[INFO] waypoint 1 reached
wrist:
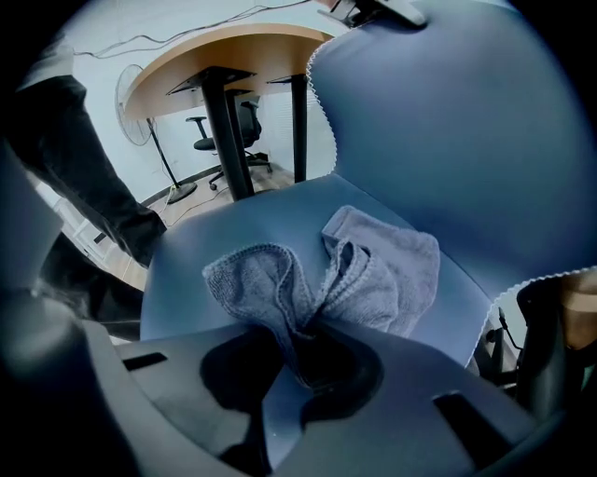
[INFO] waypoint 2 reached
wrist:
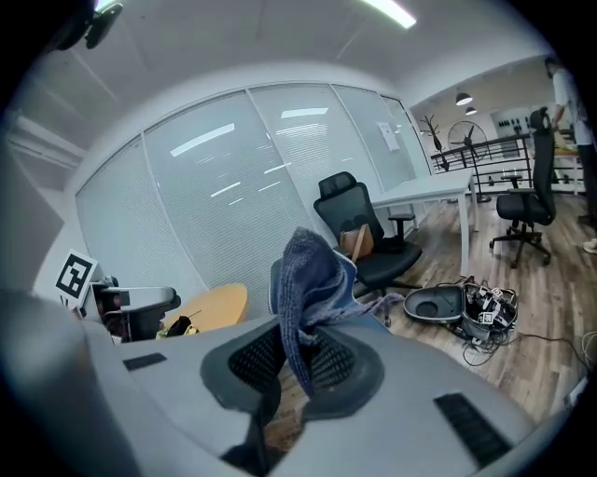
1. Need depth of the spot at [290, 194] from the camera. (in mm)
Approx. 1188 millimeters
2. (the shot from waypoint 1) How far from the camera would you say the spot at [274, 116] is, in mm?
Approx. 1083 millimeters
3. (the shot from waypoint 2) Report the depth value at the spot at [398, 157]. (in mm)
Approx. 1681 millimeters
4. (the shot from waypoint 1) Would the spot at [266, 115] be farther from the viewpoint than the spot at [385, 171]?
Yep
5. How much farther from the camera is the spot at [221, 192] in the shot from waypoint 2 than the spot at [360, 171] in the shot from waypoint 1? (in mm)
756 millimeters
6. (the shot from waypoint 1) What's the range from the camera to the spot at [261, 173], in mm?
Approx. 1359 millimeters
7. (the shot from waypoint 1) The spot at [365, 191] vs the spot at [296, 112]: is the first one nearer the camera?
Yep
